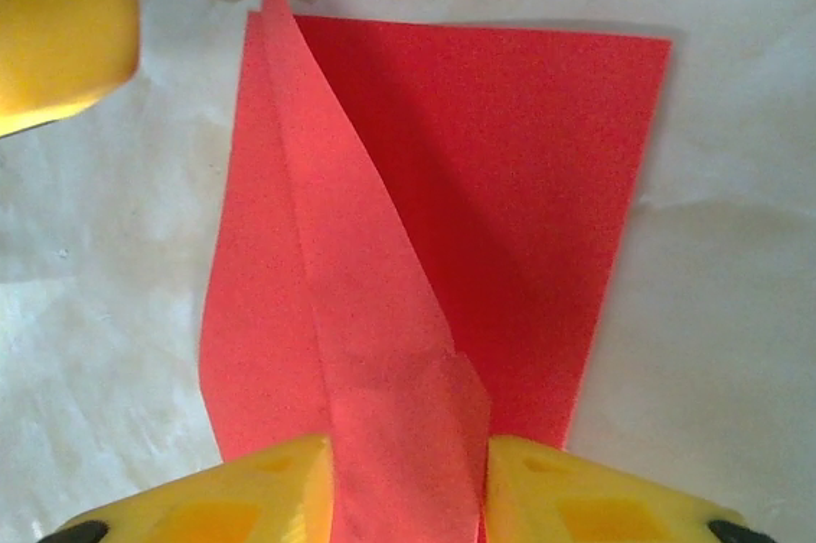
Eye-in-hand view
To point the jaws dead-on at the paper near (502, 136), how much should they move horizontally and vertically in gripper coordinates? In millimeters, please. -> right: 16 millimeters and up: 47 millimeters
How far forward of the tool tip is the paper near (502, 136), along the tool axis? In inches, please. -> 1 inch
